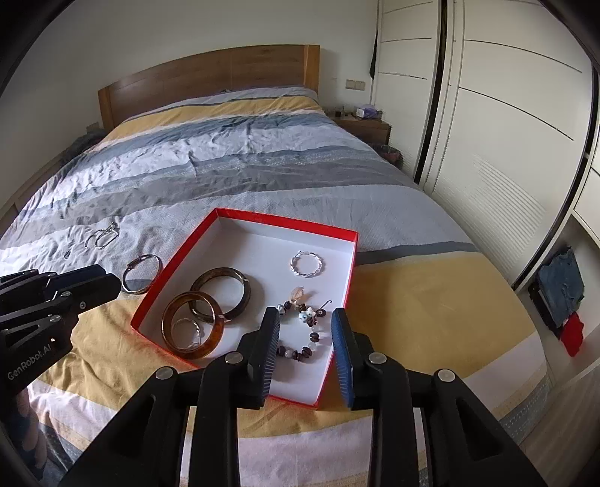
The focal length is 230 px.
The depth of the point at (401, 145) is 1.382 meters.
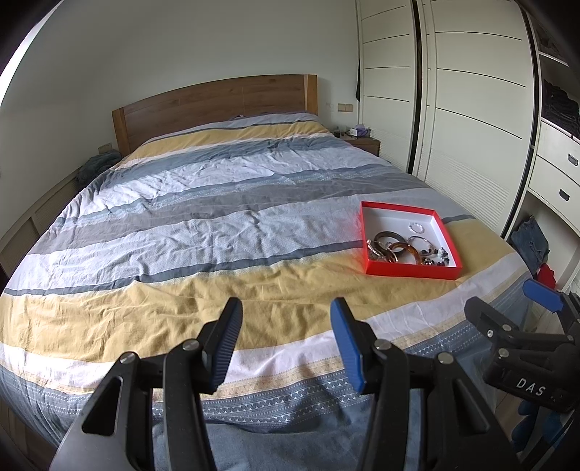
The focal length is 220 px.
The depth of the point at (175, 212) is 0.579 meters.
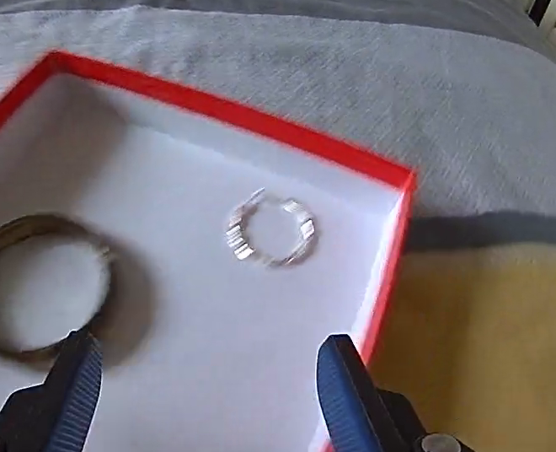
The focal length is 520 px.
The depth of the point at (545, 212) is 0.289 meters.
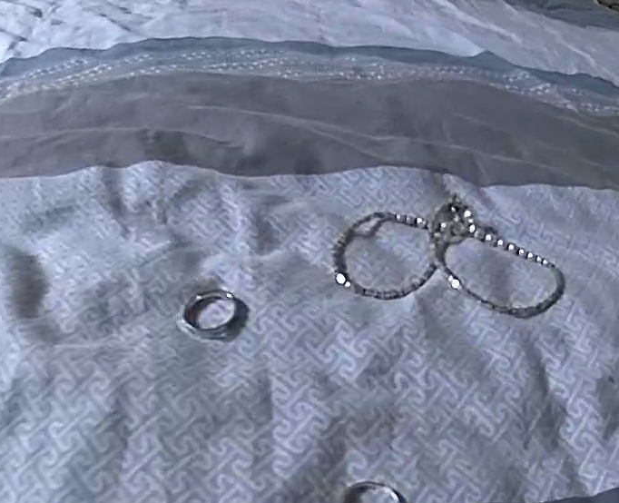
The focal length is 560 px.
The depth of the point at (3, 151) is 0.290 meters.
